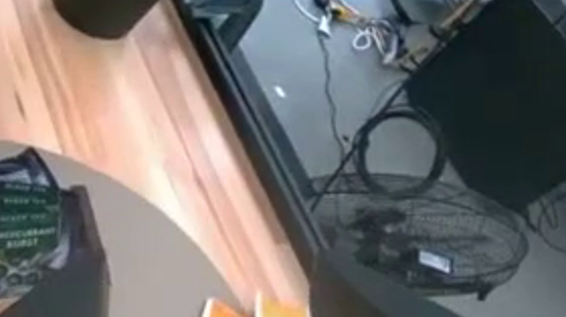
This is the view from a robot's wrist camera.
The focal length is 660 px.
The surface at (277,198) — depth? I'd say 23in.
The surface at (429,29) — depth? I'd say 124in.
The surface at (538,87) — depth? I'd say 93in.
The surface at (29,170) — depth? I'd say 14in.
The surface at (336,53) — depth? I'd say 105in.
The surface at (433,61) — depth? I'd say 101in.
